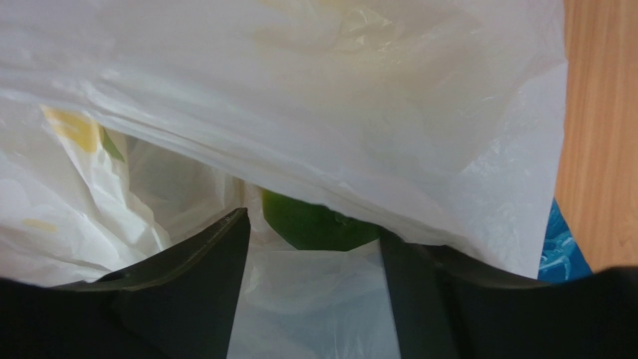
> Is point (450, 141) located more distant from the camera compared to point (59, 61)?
yes
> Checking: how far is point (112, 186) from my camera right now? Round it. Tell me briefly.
Along the camera's viewing axis, point (112, 186) is 0.13 m out.
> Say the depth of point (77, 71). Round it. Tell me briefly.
The picture puts point (77, 71) at a depth of 0.12 m.
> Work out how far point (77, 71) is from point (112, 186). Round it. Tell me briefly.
As the crow flies, point (77, 71) to point (112, 186) is 0.05 m.
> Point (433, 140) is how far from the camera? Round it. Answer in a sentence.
In this image, the depth of point (433, 140) is roughly 0.16 m.
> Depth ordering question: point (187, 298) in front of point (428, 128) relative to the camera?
yes
